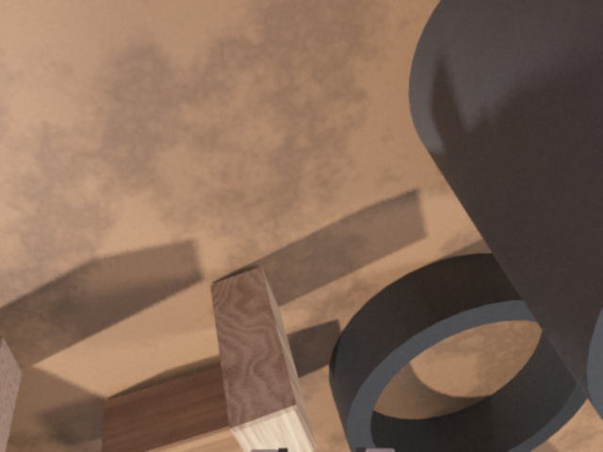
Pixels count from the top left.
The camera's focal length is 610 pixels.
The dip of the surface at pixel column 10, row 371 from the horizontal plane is 90 degrees.
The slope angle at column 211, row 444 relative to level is 0 degrees.
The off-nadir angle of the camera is 37 degrees.
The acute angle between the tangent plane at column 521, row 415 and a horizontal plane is 90 degrees.
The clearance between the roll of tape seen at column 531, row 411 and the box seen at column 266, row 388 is 2.6 cm.
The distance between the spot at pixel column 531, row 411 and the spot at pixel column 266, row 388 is 13.2 cm.
